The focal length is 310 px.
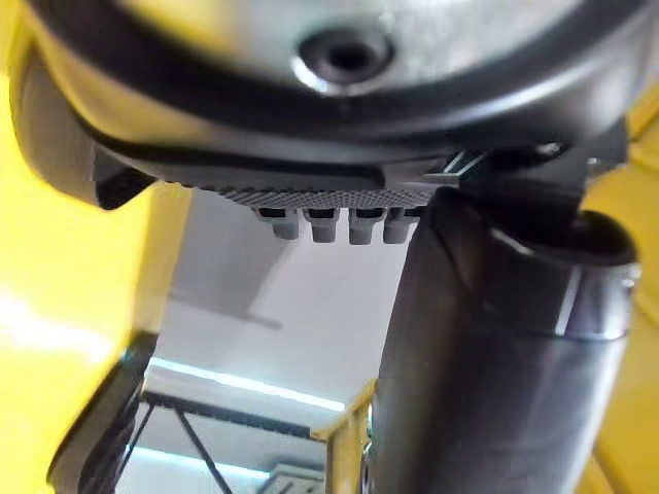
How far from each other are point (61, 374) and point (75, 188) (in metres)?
0.05

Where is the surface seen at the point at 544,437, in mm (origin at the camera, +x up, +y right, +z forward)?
(-31, 36, 54)

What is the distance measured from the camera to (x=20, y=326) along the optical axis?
3.45 inches

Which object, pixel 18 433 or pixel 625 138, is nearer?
pixel 625 138

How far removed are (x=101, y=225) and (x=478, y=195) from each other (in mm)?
119

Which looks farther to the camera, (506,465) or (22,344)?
(22,344)

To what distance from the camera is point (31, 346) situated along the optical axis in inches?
3.68

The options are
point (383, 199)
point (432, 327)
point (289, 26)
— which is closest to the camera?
point (289, 26)

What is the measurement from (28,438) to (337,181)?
0.10 meters

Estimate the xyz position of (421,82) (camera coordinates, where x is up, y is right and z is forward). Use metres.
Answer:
(0.026, 0.011, 0.045)

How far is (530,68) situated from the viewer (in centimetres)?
4.2

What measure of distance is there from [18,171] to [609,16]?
118mm

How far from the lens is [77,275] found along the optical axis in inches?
4.04

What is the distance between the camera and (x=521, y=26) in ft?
0.13

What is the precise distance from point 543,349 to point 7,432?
118mm

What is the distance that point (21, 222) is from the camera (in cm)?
7.8

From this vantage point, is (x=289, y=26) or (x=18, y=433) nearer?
(x=289, y=26)

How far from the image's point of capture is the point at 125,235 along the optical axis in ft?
0.40

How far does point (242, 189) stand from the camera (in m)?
0.07

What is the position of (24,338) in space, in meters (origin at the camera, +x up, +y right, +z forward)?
(-0.022, -0.095, 0.090)

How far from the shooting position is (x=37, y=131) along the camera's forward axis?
0.07 metres

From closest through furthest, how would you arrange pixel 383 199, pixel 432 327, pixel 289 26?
pixel 289 26 < pixel 432 327 < pixel 383 199
